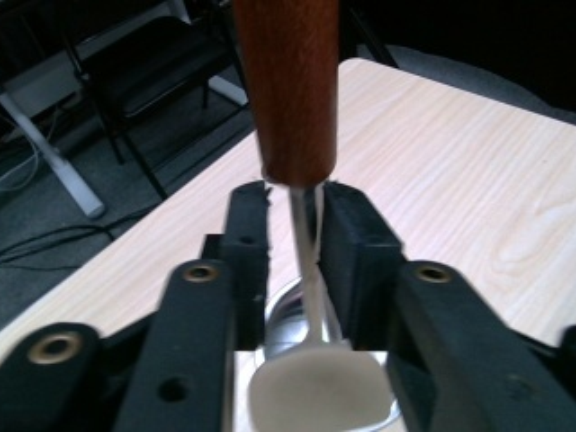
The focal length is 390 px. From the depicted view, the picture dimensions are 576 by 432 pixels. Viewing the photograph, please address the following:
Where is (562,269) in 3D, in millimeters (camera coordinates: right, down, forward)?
(245, 48, 359)

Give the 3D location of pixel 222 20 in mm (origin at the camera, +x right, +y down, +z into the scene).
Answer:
(-213, -628, 1242)

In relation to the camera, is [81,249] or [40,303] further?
[81,249]

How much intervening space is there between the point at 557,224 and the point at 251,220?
1.317 feet

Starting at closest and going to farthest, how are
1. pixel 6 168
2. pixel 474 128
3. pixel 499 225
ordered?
1. pixel 499 225
2. pixel 474 128
3. pixel 6 168

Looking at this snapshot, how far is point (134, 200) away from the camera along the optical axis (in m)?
1.46

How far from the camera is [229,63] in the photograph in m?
1.19

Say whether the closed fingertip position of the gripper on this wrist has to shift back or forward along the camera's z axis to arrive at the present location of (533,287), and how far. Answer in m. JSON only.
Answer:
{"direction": "forward", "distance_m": 0.241}

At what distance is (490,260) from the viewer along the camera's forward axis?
374 mm

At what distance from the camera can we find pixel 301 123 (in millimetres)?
84

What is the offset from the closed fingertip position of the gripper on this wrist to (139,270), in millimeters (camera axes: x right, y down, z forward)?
(-172, 60, 321)

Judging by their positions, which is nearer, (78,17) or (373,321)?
(373,321)

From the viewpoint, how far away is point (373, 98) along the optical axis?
547 mm

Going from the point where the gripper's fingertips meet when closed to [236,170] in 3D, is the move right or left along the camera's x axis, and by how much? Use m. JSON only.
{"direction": "left", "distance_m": 0.072}

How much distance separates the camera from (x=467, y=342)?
0.06m

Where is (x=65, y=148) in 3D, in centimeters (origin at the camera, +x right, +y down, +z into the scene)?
(-101.7, -30.9, 172.8)

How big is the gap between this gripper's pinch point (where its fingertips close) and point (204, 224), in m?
0.36

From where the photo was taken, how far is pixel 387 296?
0.08 m

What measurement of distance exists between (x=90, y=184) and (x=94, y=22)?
0.79 m

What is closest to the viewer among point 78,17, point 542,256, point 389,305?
point 389,305

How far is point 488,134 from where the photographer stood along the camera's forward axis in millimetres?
472

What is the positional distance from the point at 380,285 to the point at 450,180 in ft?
1.29

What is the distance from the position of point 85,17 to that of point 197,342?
109.3cm

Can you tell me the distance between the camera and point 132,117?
1.05m

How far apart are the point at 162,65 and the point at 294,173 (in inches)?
47.04

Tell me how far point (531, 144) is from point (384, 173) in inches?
6.55

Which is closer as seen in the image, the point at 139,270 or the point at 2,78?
the point at 139,270
